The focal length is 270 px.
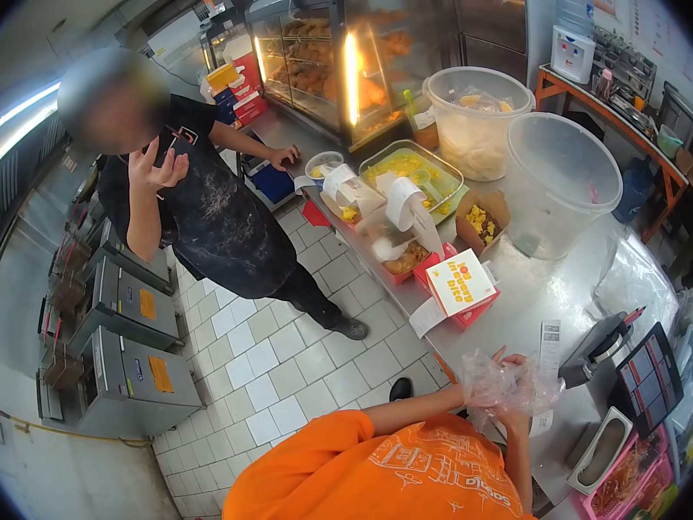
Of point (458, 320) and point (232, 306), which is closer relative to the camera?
point (458, 320)

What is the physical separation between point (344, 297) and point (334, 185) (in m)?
0.987

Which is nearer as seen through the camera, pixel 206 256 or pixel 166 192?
pixel 166 192

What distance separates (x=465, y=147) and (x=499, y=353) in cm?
52.8

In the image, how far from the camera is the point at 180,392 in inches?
44.78

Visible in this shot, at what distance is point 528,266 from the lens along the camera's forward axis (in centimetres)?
54.8

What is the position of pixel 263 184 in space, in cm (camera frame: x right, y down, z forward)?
(-58.0, -52.8, 174.6)

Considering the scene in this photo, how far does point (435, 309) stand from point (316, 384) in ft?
3.392

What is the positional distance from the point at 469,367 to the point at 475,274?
8.11 inches

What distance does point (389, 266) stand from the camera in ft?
2.000

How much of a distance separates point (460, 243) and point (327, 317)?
875 millimetres

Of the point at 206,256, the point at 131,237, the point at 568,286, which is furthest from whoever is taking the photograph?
the point at 206,256

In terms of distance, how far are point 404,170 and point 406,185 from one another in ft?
0.903

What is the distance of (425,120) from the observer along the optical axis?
706 millimetres

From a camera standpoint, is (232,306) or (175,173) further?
(232,306)

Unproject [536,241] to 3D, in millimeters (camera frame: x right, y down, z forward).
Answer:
(447, -43, 507)

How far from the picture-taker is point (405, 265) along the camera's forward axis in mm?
599

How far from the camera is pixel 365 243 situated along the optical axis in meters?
0.690

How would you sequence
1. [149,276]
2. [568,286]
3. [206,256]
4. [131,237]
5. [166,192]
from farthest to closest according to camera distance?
[149,276] → [206,256] → [166,192] → [568,286] → [131,237]

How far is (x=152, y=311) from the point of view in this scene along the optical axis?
1.337m

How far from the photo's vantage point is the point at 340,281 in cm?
158.5

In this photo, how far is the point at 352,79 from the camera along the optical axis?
654mm

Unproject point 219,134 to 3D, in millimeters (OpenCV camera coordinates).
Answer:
(-467, -467, 825)
